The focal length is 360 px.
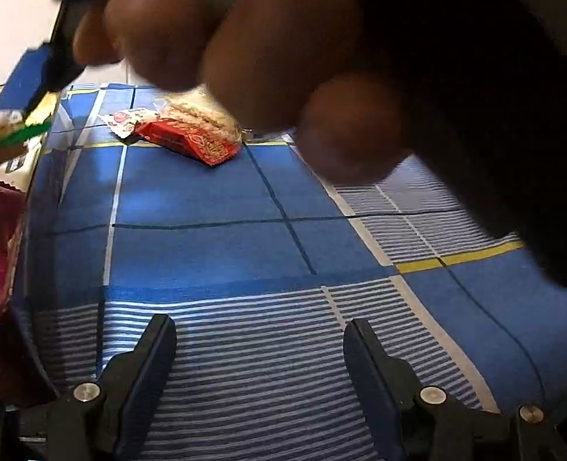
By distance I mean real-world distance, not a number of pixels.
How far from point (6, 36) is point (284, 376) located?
498mm

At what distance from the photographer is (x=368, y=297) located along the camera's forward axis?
6.20 inches

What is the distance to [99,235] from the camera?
0.16 m

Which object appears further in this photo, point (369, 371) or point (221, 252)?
point (221, 252)

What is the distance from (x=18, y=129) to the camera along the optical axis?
0.10 meters

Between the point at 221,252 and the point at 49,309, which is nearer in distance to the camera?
the point at 49,309

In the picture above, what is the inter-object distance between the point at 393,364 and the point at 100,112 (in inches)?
13.02

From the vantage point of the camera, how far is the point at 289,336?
133 mm

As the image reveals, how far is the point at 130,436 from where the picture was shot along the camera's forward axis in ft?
0.21

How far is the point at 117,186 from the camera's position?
198mm

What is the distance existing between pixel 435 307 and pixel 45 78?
0.19 metres

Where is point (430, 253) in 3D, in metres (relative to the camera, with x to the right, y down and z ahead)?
(0.085, 0.013, 0.193)

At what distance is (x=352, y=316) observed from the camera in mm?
147

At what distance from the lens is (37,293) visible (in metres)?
0.12

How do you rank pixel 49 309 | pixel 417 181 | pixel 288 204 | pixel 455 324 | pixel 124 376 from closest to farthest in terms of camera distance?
pixel 124 376
pixel 49 309
pixel 455 324
pixel 288 204
pixel 417 181

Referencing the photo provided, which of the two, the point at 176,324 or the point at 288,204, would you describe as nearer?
the point at 176,324

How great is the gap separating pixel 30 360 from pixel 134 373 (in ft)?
0.10

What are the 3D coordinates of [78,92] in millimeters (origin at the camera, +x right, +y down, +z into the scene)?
(-233, -159, 336)

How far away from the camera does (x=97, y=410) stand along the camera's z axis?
0.07m

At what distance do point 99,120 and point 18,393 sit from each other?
0.28m

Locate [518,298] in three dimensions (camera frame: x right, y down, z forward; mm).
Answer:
(135, 39, 169)

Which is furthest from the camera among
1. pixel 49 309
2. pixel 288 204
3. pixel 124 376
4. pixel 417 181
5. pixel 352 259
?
pixel 417 181

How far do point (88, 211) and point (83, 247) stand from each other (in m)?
0.03
